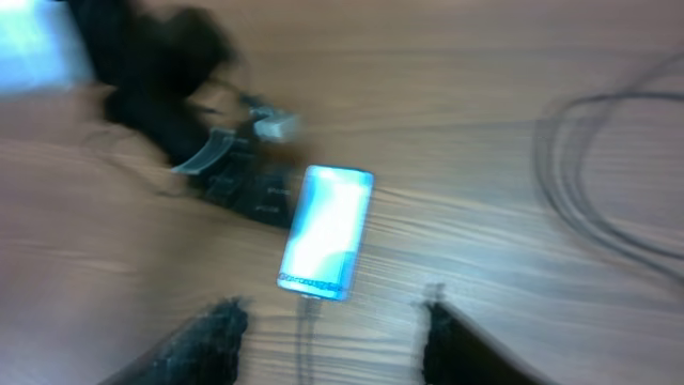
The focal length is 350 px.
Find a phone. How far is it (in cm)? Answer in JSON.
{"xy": [324, 242], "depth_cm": 41.2}
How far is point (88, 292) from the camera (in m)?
0.483
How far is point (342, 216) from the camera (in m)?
0.417
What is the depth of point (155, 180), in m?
0.523
